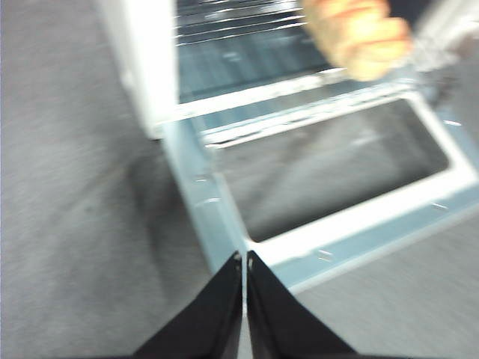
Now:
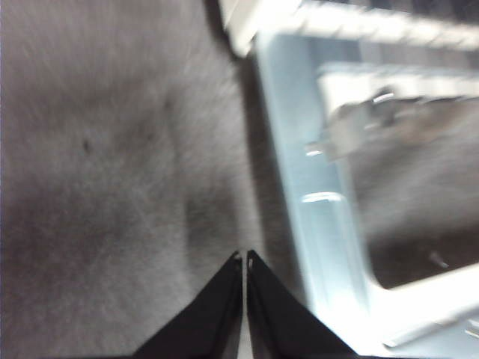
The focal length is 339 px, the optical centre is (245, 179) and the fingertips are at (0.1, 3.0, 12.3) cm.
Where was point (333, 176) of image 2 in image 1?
[214, 190]
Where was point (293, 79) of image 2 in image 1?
[185, 143]
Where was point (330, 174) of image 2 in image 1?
[212, 189]
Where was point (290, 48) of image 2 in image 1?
[183, 126]
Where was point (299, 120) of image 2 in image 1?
[189, 163]
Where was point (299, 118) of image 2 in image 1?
[189, 163]
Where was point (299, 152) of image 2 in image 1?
[191, 181]
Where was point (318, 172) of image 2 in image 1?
[204, 189]
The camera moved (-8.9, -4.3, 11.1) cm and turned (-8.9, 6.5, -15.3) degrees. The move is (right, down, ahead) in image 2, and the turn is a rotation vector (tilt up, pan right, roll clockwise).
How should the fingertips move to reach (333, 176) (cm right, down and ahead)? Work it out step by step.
In image 1: (214, 190)
Lens distortion: small
Without the rotation = (214, 190) rotated by (8.9, -6.5, 15.3) degrees = (180, 123)
Parallax in x = 180 - 333 = -153 px
Pixels from centre = 180 - 245 = -65 px
Depth = (focal length * move right - pixels from centre * move ahead) / parallax = (339 * (-8.9) - (-65) * 11.1) / (-153) = (-3017.1 - (-721.5)) / (-153) = -2295.6 / (-153) = 15.0 cm
Right of the camera = (x - centre x) * depth / focal length = (333 - 245) * 15.0 / 339 = 3.9 cm
Down from the camera = (y - centre y) * depth / focal length = (176 - 179) * 15.0 / 339 = -0.1 cm
From the fingertips = (right, down, depth) - fingertips = (3.9, -0.1, 15.0) - (0.1, 3.0, 12.3) = (3.8, -3.1, 2.7) cm
Between the fingers? no
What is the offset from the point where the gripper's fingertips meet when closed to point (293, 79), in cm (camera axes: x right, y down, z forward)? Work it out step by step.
In image 1: (185, 143)
Lens distortion: small
Without the rotation = (185, 143) rotated by (8.9, -6.5, 15.3) degrees = (162, 66)
Parallax in x = 162 - 293 = -131 px
Pixels from centre = 162 - 245 = -83 px
Depth = (focal length * move right - pixels from centre * move ahead) / parallax = (339 * (-8.9) - (-83) * 11.1) / (-131) = (-3017.1 - (-921.3)) / (-131) = -2095.8 / (-131) = 16.0 cm
Right of the camera = (x - centre x) * depth / focal length = (293 - 245) * 16.0 / 339 = 2.3 cm
Down from the camera = (y - centre y) * depth / focal length = (79 - 179) * 16.0 / 339 = -4.7 cm
From the fingertips = (right, down, depth) - fingertips = (2.3, -4.7, 16.0) - (0.1, 3.0, 12.3) = (2.2, -7.7, 3.7) cm
Between the fingers? no
